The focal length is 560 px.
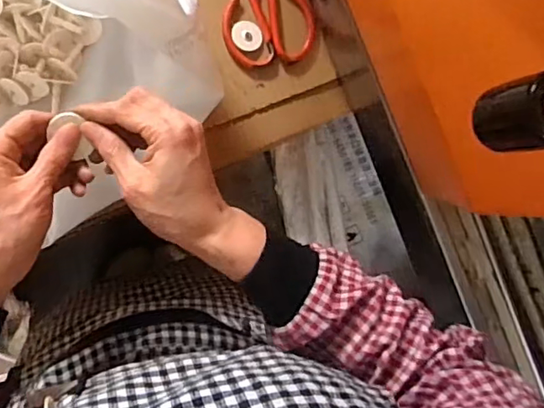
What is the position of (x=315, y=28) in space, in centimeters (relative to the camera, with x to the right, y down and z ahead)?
(4.9, -21.4, 68.1)

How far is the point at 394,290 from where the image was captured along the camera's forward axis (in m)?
0.447

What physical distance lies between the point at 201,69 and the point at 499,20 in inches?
11.81

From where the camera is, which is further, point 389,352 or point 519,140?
point 389,352

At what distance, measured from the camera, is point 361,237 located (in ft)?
4.853

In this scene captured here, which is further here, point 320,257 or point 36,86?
point 36,86

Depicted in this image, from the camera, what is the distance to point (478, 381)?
38.4 centimetres

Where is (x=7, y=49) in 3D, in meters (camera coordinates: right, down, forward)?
(-0.288, -0.168, 0.577)

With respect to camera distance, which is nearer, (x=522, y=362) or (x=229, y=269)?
(x=229, y=269)

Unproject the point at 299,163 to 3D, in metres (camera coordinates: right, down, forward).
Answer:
(0.048, -0.081, 1.102)

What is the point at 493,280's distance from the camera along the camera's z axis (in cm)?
65.0

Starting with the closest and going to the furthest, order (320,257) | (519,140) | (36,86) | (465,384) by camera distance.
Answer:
1. (519,140)
2. (465,384)
3. (320,257)
4. (36,86)

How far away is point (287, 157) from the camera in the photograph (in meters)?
1.116

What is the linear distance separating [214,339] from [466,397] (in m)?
0.212

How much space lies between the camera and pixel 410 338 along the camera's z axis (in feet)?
1.392

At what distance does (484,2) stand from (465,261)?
0.366m

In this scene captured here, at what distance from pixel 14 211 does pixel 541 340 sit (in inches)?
22.35

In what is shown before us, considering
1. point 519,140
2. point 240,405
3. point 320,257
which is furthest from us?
point 320,257

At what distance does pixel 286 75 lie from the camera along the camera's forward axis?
0.679 meters

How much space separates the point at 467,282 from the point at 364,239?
2.729 feet

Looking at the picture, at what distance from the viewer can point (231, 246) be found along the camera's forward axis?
392mm

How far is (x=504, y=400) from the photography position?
36.9cm

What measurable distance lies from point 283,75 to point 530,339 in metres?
0.405
